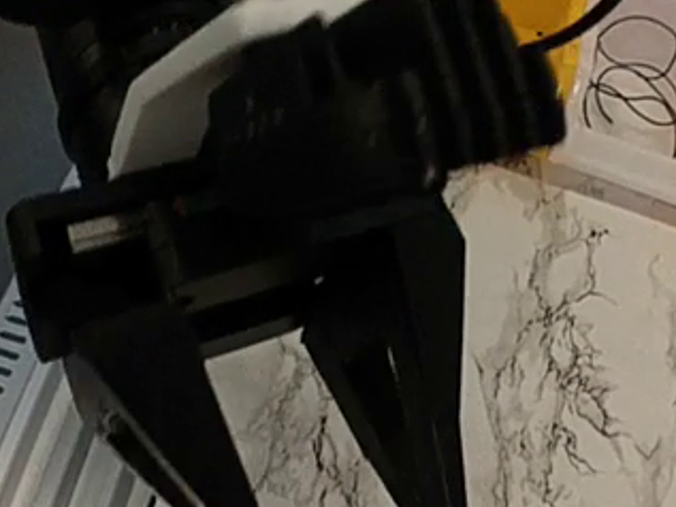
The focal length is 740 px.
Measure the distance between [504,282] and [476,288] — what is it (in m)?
0.019

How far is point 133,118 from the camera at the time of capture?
14.2 centimetres

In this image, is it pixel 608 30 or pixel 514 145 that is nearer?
pixel 514 145

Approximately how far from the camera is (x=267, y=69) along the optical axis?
91 mm

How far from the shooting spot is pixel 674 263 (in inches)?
18.17

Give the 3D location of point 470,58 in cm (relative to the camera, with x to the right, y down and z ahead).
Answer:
(1.6, -2.3, 8.4)

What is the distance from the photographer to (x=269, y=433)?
0.376 meters

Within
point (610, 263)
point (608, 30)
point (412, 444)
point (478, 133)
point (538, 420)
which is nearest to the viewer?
point (478, 133)

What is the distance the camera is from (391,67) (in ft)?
0.273

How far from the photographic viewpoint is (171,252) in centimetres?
14.6

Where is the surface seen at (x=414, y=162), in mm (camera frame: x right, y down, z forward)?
(9, -10, 83)

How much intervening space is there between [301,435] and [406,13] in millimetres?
321

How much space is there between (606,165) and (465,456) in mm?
213

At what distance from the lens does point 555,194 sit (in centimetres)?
48.5

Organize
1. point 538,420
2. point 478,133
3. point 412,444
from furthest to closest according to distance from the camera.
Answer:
1. point 538,420
2. point 412,444
3. point 478,133

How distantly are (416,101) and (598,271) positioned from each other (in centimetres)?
40.3

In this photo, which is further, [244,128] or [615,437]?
[615,437]

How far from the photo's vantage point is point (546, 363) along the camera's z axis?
41.2 cm

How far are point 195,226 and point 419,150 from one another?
7.8 cm

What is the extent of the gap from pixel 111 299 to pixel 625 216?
1.331ft

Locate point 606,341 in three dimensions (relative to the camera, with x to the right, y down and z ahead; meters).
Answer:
(0.162, 0.053, 0.423)

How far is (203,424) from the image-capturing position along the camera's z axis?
0.456 ft
